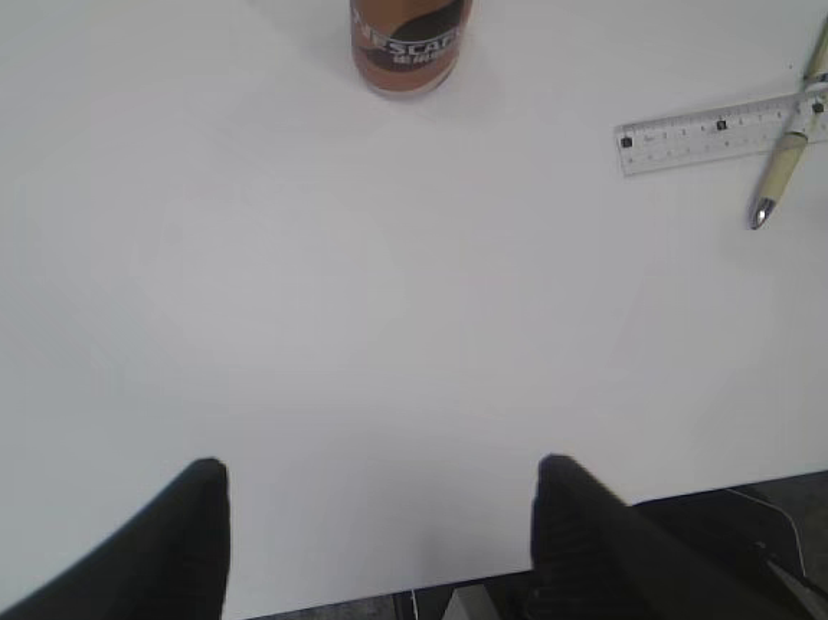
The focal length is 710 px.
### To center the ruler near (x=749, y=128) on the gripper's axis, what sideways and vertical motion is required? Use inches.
8.0 inches right, 1.2 inches up

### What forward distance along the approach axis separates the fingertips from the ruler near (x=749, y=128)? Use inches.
around 11.8 inches

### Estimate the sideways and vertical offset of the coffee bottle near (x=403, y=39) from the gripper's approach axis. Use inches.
0.5 inches right, 3.0 inches up

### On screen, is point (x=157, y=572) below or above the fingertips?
below

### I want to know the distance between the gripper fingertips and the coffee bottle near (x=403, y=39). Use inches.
around 10.2 inches

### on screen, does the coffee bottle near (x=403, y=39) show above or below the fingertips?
above

